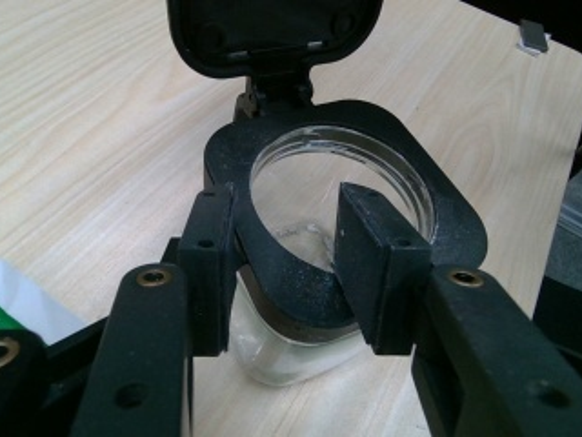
Between the black collar seen at [457, 226] and the lid seen at [275, 31], the one lying at greater depth is the lid.
Seen from the camera, pixel [524, 102] lies at a depth of 31.7 cm.
The distance from the camera to pixel [513, 30] is 38.1 cm.
